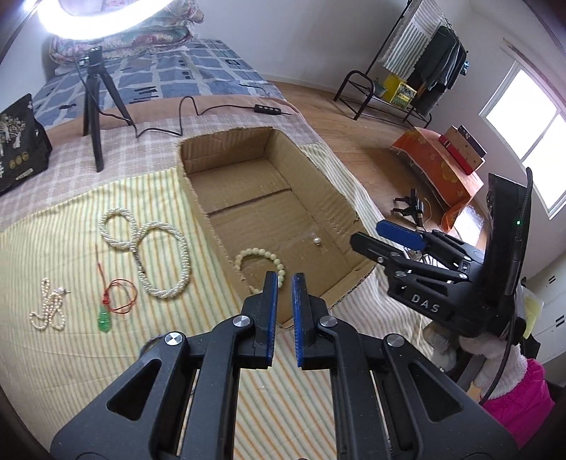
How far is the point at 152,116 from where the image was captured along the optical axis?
0.35 m

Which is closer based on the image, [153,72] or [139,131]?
[139,131]

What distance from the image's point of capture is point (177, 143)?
332 millimetres

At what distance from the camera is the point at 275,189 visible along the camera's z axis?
1.085 ft

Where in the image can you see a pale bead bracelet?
(260, 253)

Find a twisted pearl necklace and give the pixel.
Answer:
[155,254]

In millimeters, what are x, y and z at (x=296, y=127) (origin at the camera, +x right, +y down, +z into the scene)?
(30, -226, 482)

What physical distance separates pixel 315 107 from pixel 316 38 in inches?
25.91

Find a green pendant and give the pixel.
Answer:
(104, 319)

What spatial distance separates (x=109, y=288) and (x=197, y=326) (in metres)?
0.11

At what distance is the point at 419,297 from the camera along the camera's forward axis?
4.44 inches

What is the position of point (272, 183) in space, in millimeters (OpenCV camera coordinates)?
(-18, -61, 334)

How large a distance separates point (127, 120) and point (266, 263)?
1.238ft

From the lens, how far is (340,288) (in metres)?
0.24

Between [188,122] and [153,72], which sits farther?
[153,72]

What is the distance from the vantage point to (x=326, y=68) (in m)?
1.60

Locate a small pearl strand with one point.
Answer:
[47,308]

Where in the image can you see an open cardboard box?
(198, 198)

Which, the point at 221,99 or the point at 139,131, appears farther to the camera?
the point at 221,99

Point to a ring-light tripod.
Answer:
(94, 102)

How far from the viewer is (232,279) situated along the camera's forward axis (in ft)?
0.70

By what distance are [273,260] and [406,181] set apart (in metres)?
1.39

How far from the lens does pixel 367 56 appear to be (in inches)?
61.78
